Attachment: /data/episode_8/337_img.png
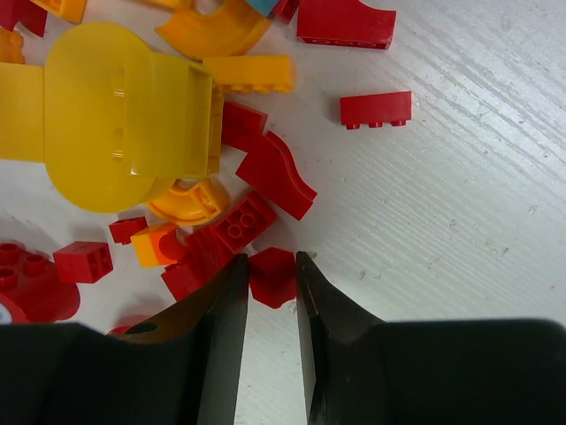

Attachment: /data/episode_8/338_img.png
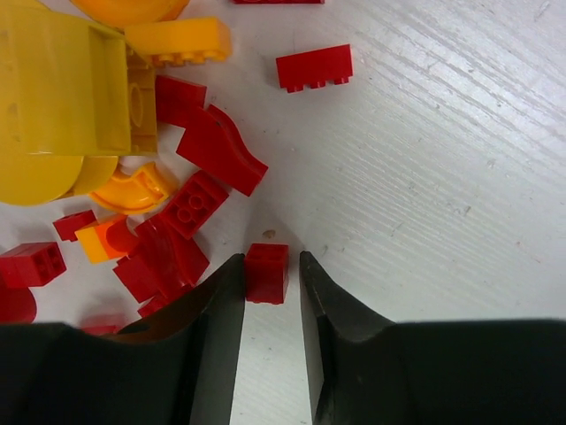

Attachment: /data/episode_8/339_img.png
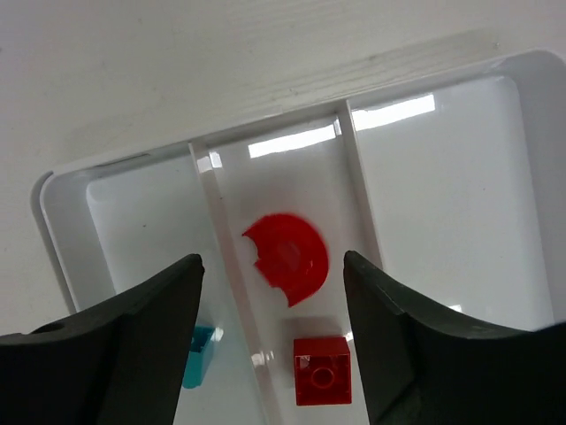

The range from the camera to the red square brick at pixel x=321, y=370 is 199 millimeters.
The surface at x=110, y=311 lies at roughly 86 millimeters from the camera.
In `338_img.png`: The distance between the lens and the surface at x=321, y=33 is 120 millimeters.
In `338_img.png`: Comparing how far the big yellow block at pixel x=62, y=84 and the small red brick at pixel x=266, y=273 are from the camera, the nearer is the big yellow block.
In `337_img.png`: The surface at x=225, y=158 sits 151 millimeters from the camera.
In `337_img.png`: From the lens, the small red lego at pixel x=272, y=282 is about 146 millimeters away.
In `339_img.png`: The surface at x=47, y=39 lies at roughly 199 millimeters from the camera.
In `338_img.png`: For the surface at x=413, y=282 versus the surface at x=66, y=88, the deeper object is the surface at x=413, y=282.
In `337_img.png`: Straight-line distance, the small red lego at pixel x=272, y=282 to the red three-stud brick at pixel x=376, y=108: 78 millimeters.
